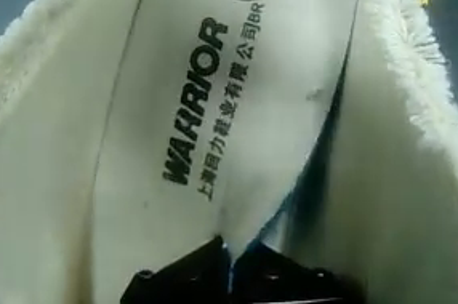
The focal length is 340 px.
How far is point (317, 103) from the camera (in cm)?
9.0
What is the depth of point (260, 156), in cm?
9.5
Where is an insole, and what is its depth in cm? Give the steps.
Pixel: (233, 60)
Opposite edges: (113, 100), (308, 158)
Span in pixels = √((308 − 113)² + (158 − 100)²) = 203 px
Physical span ≈ 6.0 cm
Depth = focal length × physical span / span in pixels = 340 × 6.0 / 203 = 10.0 cm
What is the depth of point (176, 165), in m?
0.099
